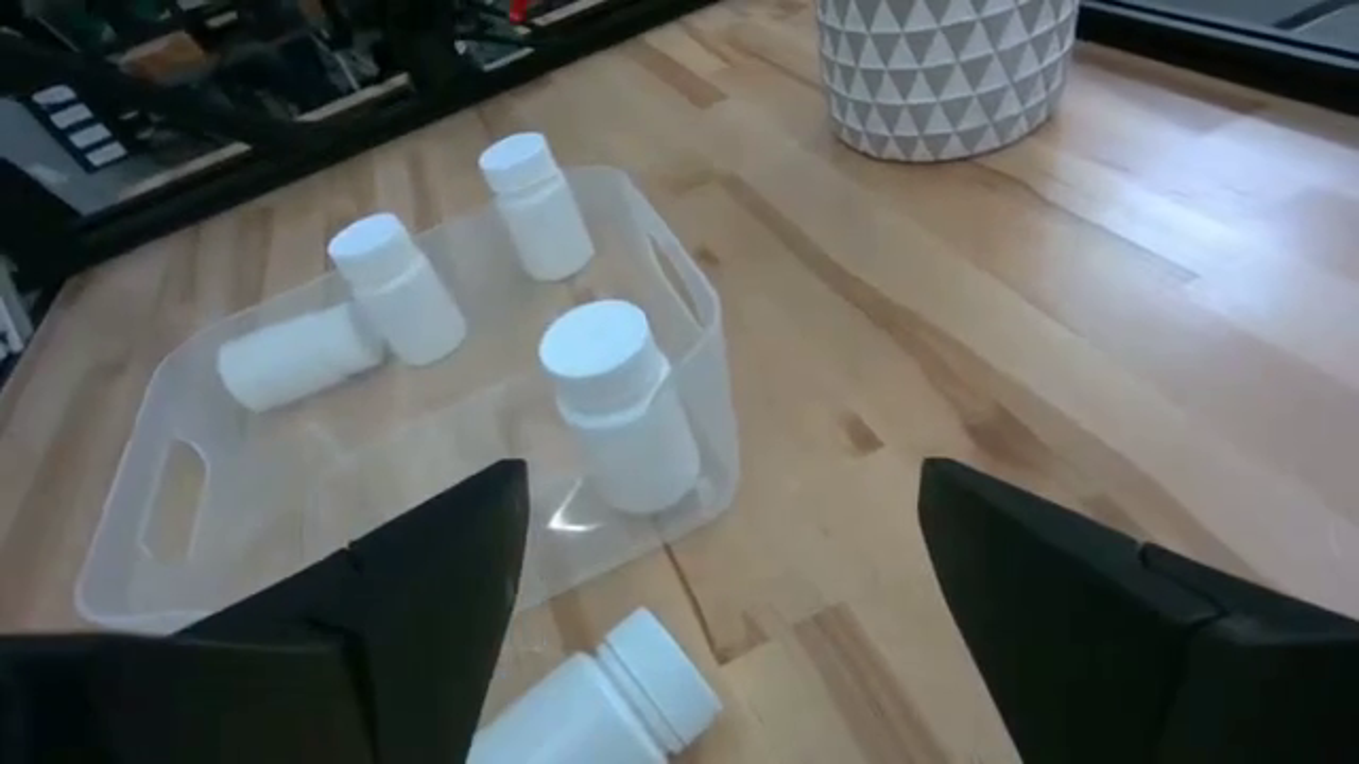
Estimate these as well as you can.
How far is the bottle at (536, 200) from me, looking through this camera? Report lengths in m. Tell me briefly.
Along the camera's viewing axis, the bottle at (536, 200) is 0.352 m out.
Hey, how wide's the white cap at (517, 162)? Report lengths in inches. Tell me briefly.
Side to side, the width of the white cap at (517, 162) is about 1.3 in.
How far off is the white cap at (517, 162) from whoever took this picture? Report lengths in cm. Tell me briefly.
From the lens, the white cap at (517, 162) is about 33.9 cm away.
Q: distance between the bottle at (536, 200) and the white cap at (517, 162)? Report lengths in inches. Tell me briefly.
The Euclidean distance from the bottle at (536, 200) to the white cap at (517, 162) measures 0.8 in.
